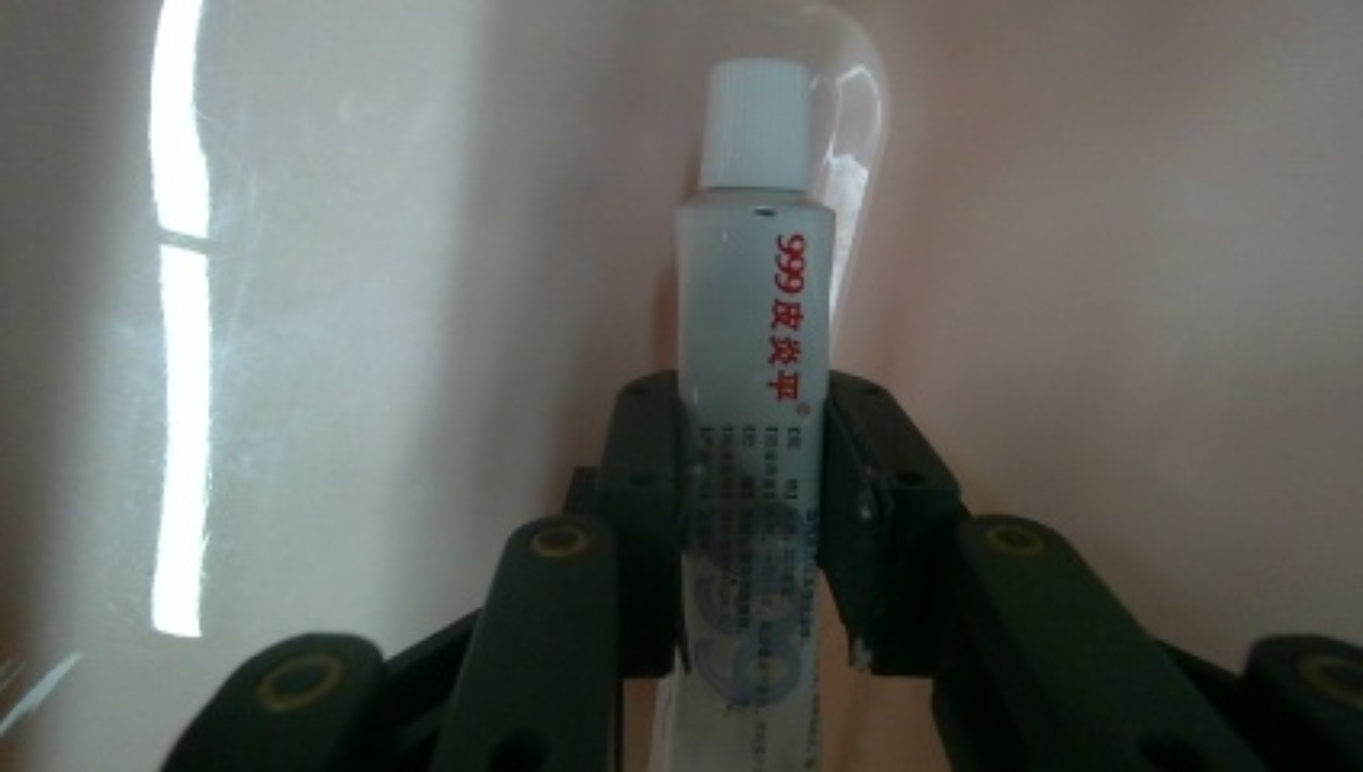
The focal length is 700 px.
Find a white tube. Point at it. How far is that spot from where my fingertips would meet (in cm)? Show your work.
Where the fingertips would meet: at (741, 432), depth ~ 11.4 cm
White tube: at (757, 323), depth ~ 9.0 cm
Ahead = object depth - fingertip depth = 9.0 - 11.4 = -2.4 cm
Right of the fingertips ~ 0.0 cm
Down from the fingertips ~ -1.6 cm
Total distance = sqrt(ahead**2 + right**2 + down**2) = sqrt((-2.4)**2 + 0.0**2 + (-1.6)**2) = 2.9 cm
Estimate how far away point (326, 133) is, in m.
0.107
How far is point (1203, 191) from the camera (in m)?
0.083
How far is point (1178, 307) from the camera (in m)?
0.085
